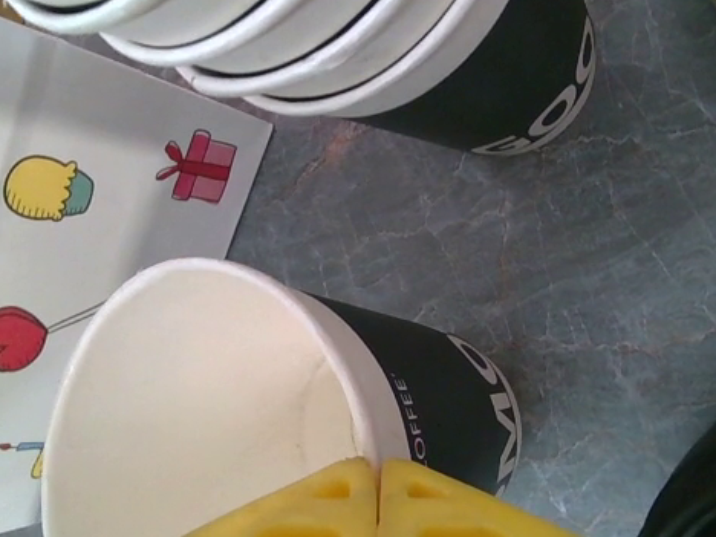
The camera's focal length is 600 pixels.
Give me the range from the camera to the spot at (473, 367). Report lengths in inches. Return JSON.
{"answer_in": 6}

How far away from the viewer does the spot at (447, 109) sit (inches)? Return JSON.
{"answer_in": 6}

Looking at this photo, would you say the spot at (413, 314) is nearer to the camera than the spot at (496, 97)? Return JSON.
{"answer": false}

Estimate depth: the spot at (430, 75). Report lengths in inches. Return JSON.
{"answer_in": 5}

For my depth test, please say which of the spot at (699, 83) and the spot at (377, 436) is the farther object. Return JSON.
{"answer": "spot at (699, 83)"}

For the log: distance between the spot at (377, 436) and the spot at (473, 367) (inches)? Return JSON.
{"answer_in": 3}

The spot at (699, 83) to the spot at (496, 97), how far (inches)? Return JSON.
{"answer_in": 3}

